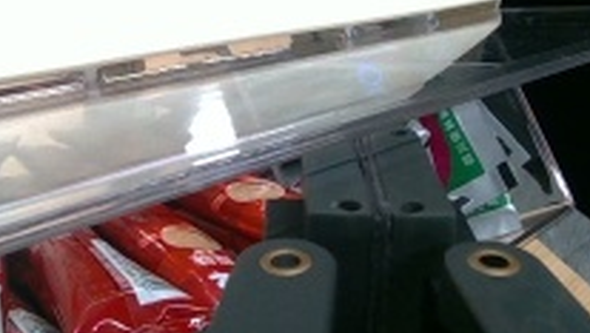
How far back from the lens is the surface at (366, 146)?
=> About 11.5 cm from the camera.
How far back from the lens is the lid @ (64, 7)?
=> About 15.9 cm from the camera.
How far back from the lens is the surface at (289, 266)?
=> About 7.9 cm from the camera.
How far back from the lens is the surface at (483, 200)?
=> About 23.1 cm from the camera.
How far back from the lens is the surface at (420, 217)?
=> About 8.7 cm from the camera.
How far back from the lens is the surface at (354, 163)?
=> About 10.5 cm from the camera.
